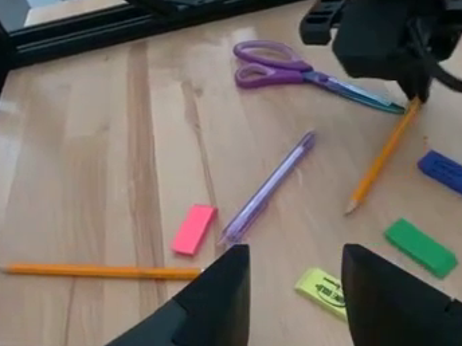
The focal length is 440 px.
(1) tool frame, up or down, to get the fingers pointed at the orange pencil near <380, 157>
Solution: down
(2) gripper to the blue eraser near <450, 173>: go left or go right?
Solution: right
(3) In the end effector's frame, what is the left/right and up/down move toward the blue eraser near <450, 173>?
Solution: right: 5.6 in, down: 2.1 in
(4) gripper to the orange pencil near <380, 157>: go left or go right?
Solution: right
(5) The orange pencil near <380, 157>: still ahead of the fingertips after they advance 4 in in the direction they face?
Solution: yes
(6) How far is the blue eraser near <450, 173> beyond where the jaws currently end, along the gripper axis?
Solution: 8.8 in
